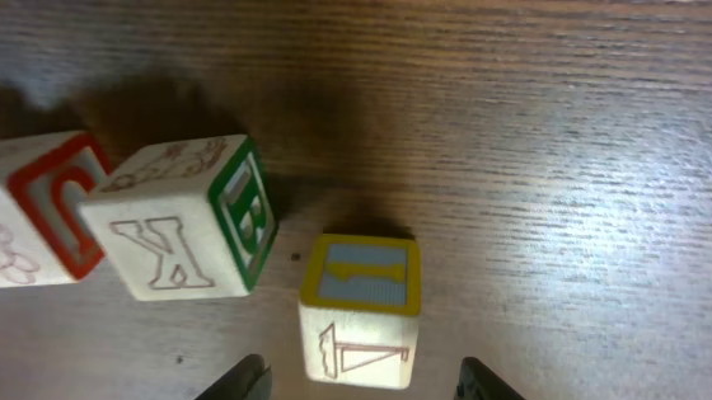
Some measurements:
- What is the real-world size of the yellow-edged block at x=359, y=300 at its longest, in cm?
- 4 cm
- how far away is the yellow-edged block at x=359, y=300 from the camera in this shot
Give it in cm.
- 10 cm
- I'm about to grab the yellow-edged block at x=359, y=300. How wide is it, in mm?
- 28 mm
